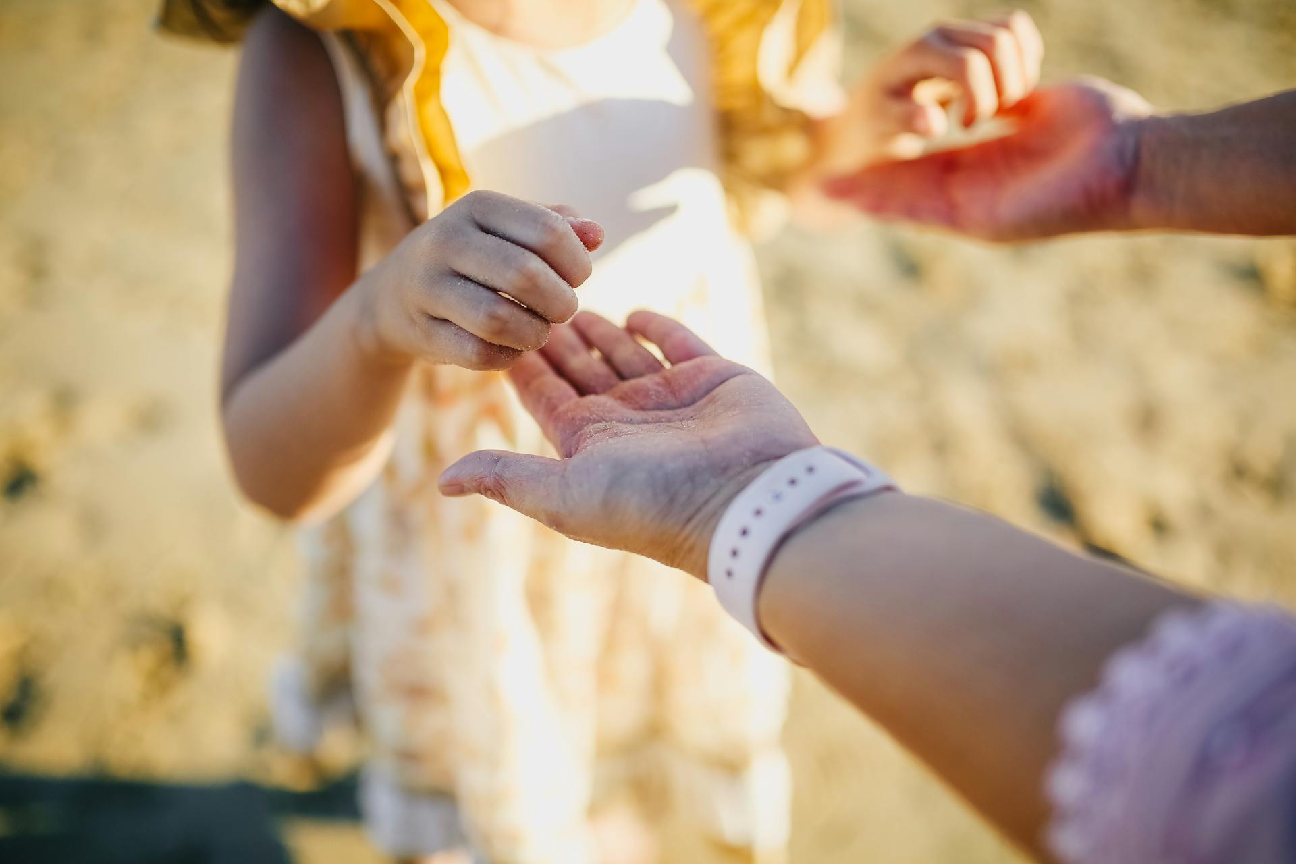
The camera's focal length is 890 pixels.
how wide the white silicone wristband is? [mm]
19 millimeters.
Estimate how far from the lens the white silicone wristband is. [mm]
264 millimeters.
